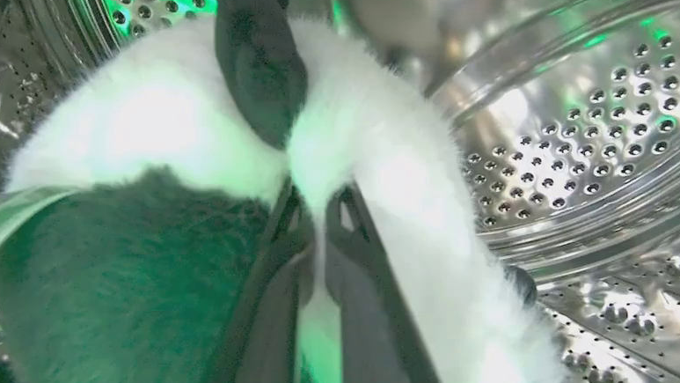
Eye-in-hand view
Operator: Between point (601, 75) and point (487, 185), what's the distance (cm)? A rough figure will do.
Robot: Somewhere around 11 centimetres.
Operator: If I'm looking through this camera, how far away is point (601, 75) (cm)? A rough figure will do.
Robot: Its depth is about 29 centimetres.
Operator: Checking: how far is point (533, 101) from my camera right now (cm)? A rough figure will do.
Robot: It's about 31 centimetres away.
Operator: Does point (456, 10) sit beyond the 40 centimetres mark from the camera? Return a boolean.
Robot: false
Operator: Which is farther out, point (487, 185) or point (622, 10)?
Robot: That would be point (487, 185).
